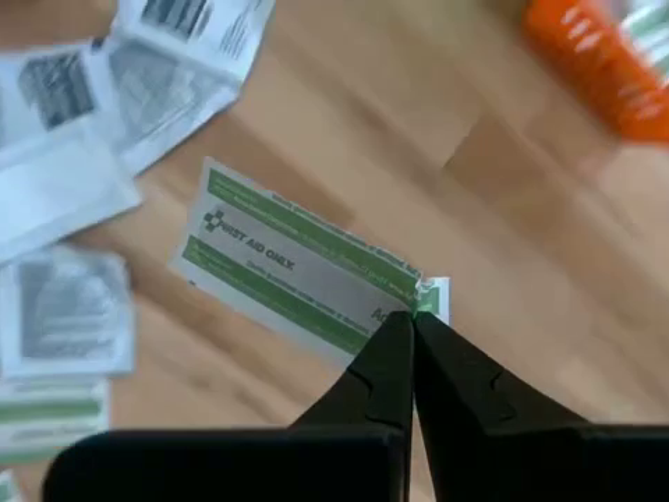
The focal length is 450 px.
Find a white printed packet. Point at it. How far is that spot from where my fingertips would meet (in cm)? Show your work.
Where the fingertips would meet: at (417, 329), depth: about 10.9 cm
White printed packet: at (66, 300), depth: about 18.7 cm
Forward = object depth - fingertip depth = 18.7 - 10.9 = 7.8 cm
Right of the fingertips: about -13.8 cm
Down from the fingertips: about 0.2 cm
Straight-line distance = sqrt(forward^2 + right^2 + down^2) = sqrt(7.8^2 + (-13.8)^2 + 0.2^2) = 15.9 cm
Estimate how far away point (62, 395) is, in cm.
18.9
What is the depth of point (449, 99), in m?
0.23
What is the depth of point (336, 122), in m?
0.21
